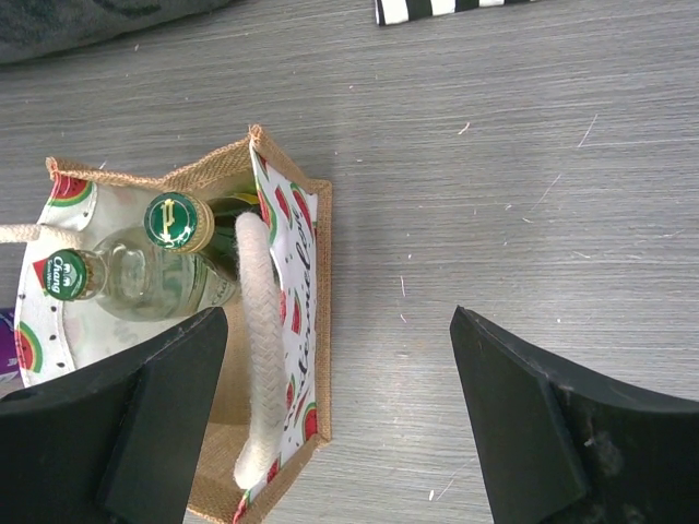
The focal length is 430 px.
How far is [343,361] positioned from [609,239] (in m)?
0.229

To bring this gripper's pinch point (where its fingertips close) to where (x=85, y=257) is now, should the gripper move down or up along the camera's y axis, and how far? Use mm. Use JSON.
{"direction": "up", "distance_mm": 23}

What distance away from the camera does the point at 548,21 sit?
13.12 inches

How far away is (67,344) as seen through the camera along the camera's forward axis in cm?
27.4

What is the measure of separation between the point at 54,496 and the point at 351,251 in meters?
0.304

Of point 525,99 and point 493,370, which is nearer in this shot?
point 493,370

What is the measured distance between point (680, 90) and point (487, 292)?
0.671 ft

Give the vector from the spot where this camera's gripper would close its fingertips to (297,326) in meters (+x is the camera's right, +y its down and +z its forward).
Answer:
(-0.025, 0.018, 0.106)

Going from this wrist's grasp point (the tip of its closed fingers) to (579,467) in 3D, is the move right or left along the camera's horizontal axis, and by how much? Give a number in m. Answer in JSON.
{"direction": "right", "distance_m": 0.041}

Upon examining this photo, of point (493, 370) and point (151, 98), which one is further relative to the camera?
point (151, 98)

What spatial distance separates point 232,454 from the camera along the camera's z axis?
0.931 feet

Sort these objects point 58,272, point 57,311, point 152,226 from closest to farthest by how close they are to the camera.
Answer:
point 152,226, point 58,272, point 57,311

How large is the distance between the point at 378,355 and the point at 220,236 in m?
0.176

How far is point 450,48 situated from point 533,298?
0.212 meters

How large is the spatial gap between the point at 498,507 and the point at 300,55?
37.0cm

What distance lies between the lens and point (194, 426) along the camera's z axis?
0.396 ft

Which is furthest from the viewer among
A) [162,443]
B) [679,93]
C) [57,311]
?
[679,93]

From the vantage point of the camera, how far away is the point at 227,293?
1.124ft

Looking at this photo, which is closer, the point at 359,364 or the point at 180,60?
the point at 359,364

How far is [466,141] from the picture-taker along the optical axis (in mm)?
344

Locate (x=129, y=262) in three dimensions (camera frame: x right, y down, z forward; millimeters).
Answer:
(-126, -3, 251)

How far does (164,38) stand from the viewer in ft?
1.310

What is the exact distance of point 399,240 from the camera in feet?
1.161

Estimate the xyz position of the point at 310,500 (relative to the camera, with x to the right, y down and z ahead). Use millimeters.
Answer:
(-28, 200, 365)

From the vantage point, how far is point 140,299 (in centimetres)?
26.2

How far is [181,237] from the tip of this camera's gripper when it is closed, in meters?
0.083

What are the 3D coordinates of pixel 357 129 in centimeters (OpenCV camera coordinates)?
(1.2, -11.6, 36.2)
